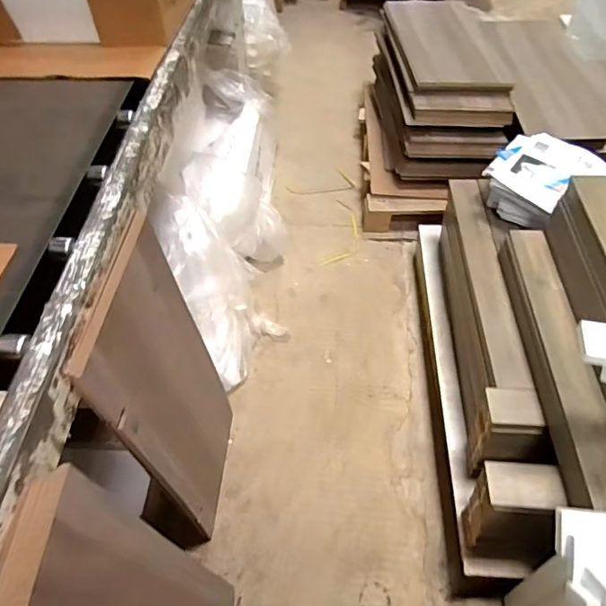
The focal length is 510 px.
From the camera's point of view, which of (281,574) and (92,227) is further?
(281,574)

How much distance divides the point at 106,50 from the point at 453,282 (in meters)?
1.23

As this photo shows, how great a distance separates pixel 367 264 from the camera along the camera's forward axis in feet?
7.01

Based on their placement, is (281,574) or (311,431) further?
(311,431)

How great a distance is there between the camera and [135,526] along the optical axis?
2.713ft

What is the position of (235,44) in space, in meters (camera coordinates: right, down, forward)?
(-0.350, -1.330, 2.617)

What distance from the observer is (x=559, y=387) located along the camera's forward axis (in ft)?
3.55

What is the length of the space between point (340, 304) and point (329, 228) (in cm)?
47.8

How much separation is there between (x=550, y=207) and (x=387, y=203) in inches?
34.19

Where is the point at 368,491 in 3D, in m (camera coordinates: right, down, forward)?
(0.186, 0.538, 1.450)

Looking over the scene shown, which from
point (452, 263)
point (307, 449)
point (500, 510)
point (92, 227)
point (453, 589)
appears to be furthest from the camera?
point (452, 263)

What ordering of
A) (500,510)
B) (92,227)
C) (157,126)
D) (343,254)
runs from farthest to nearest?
(343,254), (157,126), (500,510), (92,227)

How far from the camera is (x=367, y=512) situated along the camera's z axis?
4.647ft

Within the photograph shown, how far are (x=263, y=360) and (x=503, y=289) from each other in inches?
32.06

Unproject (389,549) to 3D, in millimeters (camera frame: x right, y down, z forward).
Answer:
(230, 655, 1346)

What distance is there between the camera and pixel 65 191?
0.97 m

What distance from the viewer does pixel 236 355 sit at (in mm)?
1680

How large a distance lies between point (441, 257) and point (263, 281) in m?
0.73

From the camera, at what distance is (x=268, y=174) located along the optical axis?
2444 millimetres

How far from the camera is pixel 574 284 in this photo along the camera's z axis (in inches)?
49.11

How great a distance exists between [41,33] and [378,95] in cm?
174.5

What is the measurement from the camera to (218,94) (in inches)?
104.36

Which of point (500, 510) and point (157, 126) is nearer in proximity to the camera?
point (500, 510)
